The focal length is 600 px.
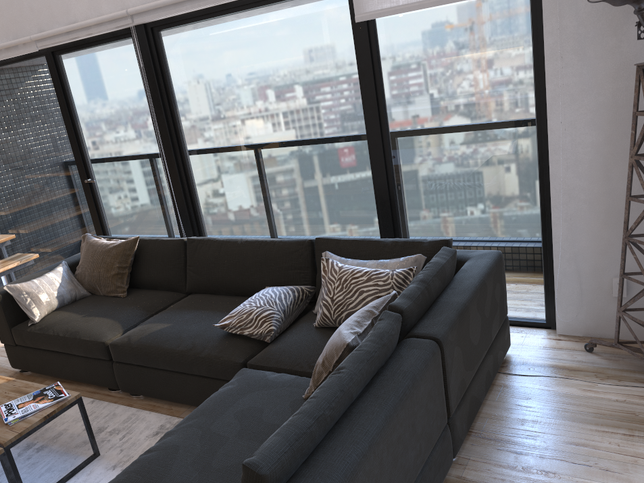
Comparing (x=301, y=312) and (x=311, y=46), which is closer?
(x=301, y=312)

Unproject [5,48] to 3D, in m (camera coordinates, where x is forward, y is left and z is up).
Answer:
(4.72, 2.49, 1.52)

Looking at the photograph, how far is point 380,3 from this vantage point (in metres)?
3.17

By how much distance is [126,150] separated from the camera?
4.58 meters

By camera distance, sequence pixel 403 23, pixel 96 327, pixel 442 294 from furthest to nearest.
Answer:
pixel 96 327, pixel 403 23, pixel 442 294

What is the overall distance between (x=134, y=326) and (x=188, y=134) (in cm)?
145

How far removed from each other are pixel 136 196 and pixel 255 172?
47.1 inches

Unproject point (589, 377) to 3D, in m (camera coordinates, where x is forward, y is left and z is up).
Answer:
(2.86, -1.28, -0.65)

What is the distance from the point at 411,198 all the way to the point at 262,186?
42.1 inches

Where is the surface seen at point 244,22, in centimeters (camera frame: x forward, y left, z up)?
(371, 48, 135)

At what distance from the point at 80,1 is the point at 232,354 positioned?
2859mm

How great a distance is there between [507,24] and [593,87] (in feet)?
1.73

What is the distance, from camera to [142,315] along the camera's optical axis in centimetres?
361

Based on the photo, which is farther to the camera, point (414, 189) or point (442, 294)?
point (414, 189)

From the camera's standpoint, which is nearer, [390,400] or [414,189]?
[390,400]

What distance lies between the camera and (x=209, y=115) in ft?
13.4

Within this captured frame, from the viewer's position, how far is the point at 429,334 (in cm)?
229

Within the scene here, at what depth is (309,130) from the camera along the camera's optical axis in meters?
3.74

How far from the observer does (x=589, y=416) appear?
2591 mm

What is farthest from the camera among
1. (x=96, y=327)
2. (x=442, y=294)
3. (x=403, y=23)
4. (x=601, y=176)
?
(x=96, y=327)

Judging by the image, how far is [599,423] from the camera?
2538 mm

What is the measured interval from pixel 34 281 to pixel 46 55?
1.88m

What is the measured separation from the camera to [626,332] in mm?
3129
